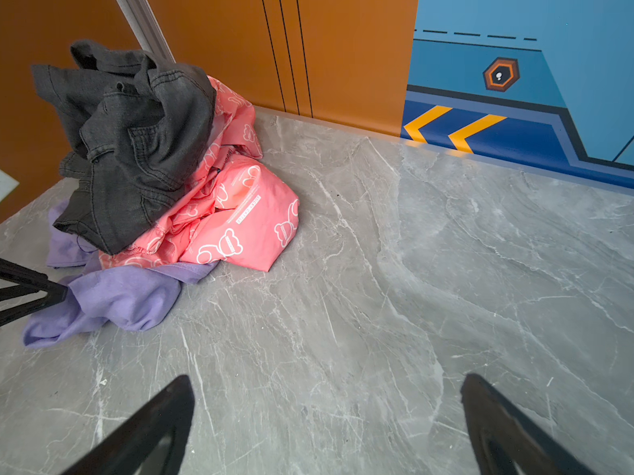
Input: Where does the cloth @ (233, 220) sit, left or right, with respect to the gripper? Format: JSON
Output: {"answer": "left"}
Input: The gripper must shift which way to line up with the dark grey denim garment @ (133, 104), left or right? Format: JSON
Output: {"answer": "left"}
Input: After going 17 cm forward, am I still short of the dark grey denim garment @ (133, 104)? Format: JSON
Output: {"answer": true}
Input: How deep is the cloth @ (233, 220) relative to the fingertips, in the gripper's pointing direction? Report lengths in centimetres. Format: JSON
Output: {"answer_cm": 24.5}
